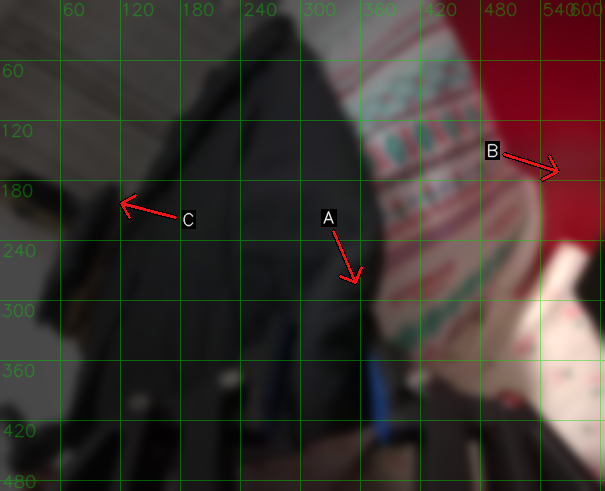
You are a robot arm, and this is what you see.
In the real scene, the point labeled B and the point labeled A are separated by 11.8 cm, point to point.
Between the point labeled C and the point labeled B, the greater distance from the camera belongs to the point labeled C.
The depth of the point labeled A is 10.8 cm.
